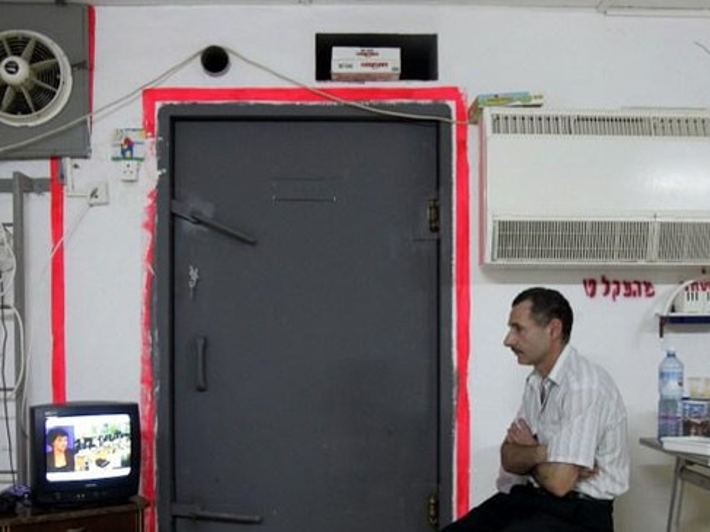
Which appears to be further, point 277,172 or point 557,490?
point 277,172

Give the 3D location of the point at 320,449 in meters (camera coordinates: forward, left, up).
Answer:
(2.99, 0.13, -0.68)

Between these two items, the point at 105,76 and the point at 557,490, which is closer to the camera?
the point at 557,490

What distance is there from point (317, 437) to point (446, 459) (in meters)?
0.48

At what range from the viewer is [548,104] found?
3.03 metres

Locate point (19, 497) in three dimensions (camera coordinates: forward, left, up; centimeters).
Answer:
(258, 109, -75)

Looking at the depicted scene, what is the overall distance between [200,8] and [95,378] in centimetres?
144

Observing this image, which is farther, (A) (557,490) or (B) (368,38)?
(B) (368,38)

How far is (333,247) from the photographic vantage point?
3013 millimetres

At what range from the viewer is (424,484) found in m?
2.98

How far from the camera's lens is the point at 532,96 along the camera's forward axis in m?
2.91

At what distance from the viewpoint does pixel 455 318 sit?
2988 mm

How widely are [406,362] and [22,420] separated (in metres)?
1.41

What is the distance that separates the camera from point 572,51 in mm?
3053

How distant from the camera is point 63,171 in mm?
2954

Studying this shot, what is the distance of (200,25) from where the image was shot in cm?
300

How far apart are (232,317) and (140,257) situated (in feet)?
1.33

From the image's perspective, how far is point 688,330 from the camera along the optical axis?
3.04m

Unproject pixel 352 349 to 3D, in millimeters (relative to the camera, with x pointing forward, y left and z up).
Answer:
(3007, 11, -310)

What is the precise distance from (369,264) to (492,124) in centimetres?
67

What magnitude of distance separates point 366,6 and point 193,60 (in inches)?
26.9
